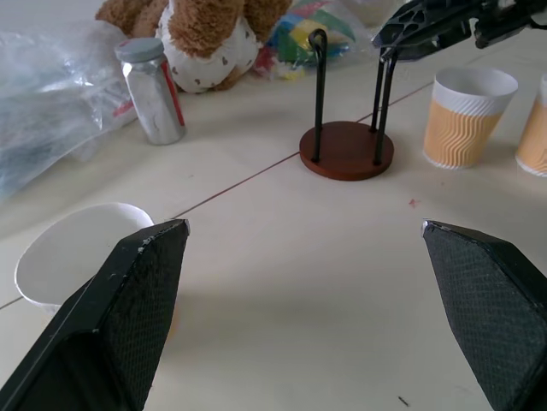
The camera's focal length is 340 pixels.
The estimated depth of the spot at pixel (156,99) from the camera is 13.6 in.
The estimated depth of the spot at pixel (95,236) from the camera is 7.4 in.
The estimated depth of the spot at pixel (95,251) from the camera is 7.2 in.
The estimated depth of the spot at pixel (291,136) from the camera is 15.1 in.
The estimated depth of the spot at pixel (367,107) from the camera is 16.6 in.
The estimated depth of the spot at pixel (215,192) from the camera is 12.8 in.
